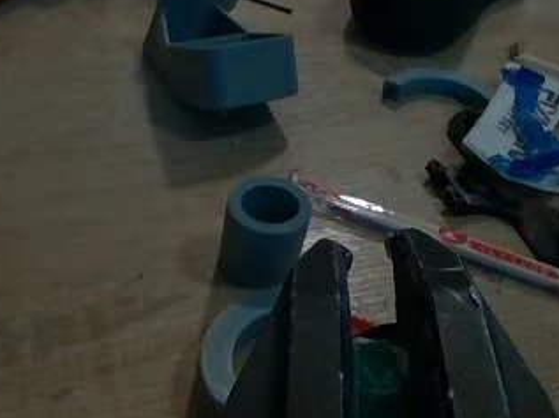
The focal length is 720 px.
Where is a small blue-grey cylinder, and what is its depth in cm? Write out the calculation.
Position in the image: (267, 209)
Edge pixels: (257, 287), (273, 179)
Span in pixels = sqrt((273 - 257)^2 + (287 - 179)^2) = 109 px
Actual span: about 3.6 cm
Distance = focal length * actual span / span in pixels = 720 * 3.6 / 109 = 23.8 cm
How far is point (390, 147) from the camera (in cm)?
32.1
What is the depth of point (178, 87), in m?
0.32
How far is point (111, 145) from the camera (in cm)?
29.5
